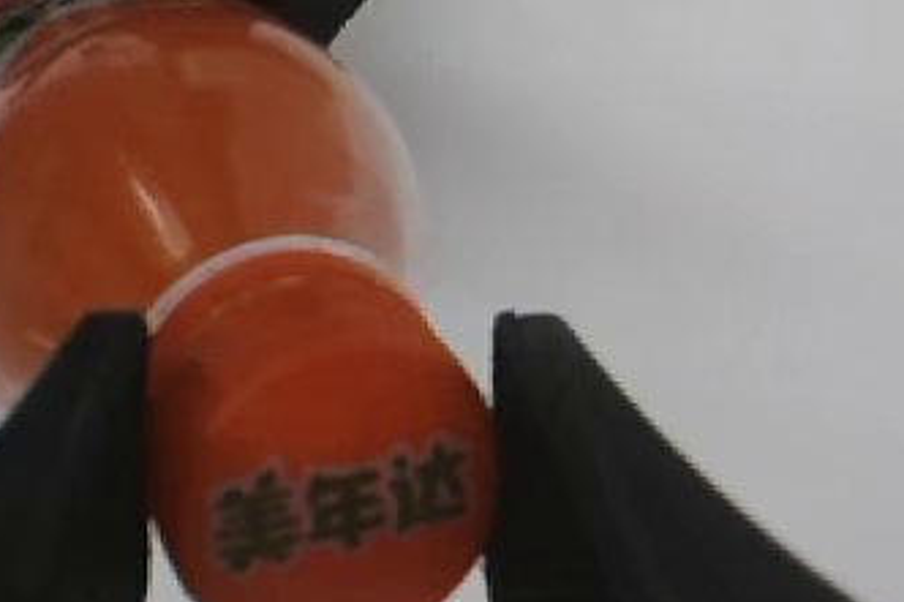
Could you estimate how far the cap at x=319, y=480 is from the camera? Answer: Approximately 107 mm.
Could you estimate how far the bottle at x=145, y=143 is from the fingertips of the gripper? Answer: The bottle at x=145, y=143 is 41 mm away.
